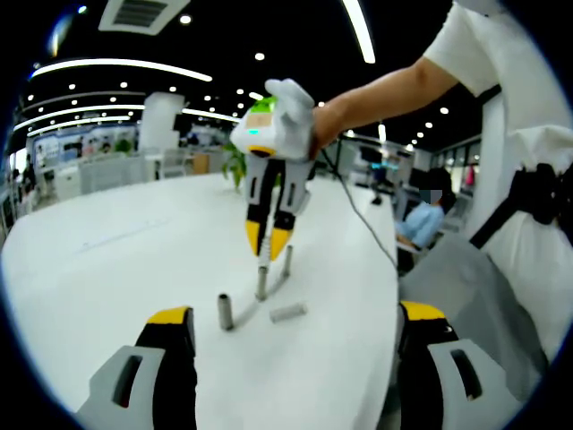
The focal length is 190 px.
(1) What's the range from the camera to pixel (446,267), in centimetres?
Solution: Approximately 25.2 cm.
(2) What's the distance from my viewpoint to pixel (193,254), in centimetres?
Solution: Approximately 33.6 cm.
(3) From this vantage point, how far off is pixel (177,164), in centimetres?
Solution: Approximately 261.7 cm.
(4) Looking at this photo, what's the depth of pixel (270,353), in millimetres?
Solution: Approximately 180 mm.
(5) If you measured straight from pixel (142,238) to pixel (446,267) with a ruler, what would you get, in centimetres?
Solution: Approximately 62.8 cm.
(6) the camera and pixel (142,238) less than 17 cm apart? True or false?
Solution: False.
